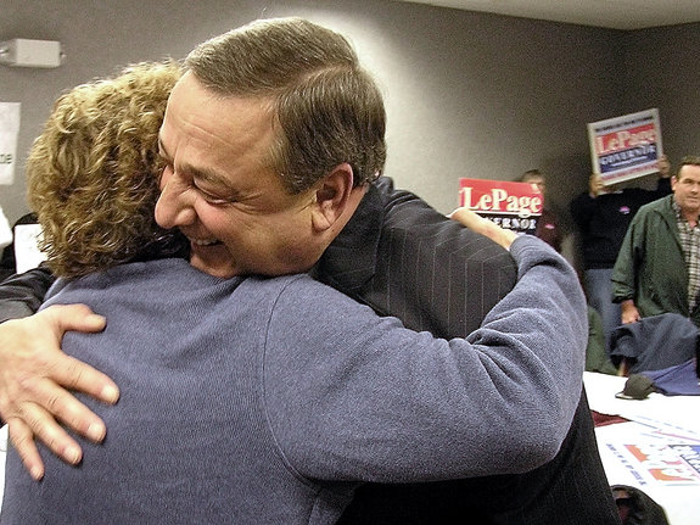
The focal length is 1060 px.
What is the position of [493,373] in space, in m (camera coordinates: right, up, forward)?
(0.13, -0.10, 0.94)

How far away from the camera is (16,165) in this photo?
6714 mm

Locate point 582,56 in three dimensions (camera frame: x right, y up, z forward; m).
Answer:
(2.42, 2.14, 11.06)

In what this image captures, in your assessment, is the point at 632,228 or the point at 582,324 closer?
the point at 582,324

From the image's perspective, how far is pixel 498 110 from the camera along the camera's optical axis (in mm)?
10113

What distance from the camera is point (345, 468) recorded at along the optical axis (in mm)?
912

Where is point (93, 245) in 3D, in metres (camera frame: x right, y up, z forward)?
(-0.27, 0.02, 1.10)

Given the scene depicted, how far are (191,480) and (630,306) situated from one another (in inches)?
269

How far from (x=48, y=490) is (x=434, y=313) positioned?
427 millimetres

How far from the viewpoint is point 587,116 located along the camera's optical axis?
36.5ft

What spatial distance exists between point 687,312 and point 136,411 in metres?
6.85

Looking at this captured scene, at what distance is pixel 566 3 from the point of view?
957 cm

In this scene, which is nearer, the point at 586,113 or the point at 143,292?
the point at 143,292

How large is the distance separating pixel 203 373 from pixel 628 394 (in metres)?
2.93

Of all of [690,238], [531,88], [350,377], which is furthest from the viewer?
[531,88]

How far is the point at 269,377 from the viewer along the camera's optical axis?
927mm

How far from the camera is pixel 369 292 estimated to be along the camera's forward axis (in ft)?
3.66

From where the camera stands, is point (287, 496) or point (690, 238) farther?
point (690, 238)

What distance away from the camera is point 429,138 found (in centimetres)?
948

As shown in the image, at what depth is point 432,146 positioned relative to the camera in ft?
31.2

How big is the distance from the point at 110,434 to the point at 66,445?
0.18 feet

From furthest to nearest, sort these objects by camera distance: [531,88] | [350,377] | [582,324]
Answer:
1. [531,88]
2. [582,324]
3. [350,377]

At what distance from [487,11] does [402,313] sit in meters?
9.27
